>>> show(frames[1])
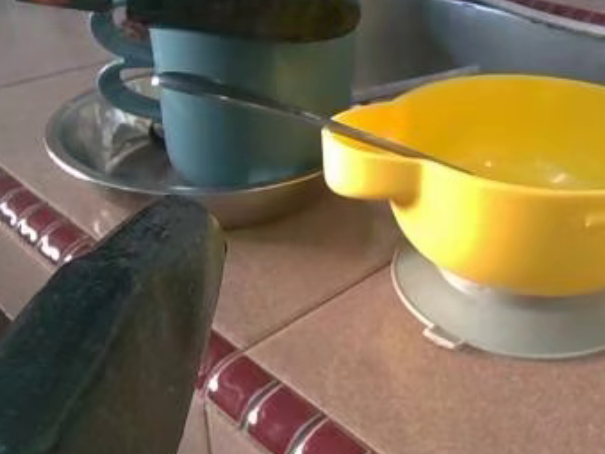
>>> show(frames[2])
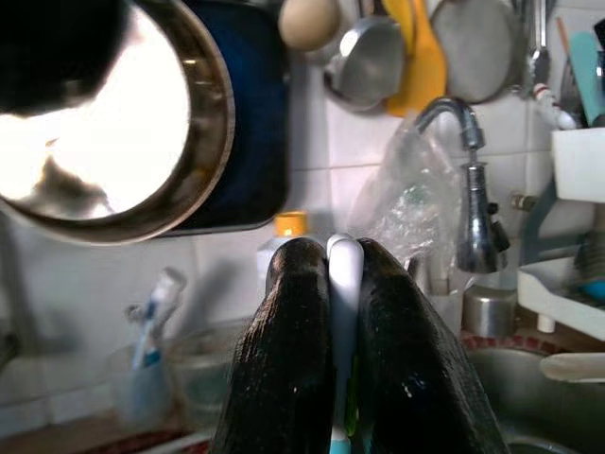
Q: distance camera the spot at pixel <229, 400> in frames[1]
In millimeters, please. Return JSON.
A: {"estimate_mm": 228}
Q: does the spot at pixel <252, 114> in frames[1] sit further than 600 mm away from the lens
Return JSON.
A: {"estimate": false}
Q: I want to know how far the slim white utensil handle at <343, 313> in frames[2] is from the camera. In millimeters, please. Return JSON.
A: {"estimate_mm": 78}
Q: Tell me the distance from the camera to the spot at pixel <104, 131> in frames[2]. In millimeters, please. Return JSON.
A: {"estimate_mm": 350}
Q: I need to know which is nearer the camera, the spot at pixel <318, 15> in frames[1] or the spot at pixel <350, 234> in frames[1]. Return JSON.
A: {"estimate": "spot at pixel <318, 15> in frames[1]"}
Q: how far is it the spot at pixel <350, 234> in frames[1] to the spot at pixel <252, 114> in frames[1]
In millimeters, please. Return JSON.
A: {"estimate_mm": 65}
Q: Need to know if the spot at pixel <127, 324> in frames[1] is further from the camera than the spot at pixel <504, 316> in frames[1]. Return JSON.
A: {"estimate": false}
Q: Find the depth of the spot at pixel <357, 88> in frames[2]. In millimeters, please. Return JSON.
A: {"estimate_mm": 467}
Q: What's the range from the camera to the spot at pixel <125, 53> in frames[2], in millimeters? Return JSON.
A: {"estimate_mm": 340}
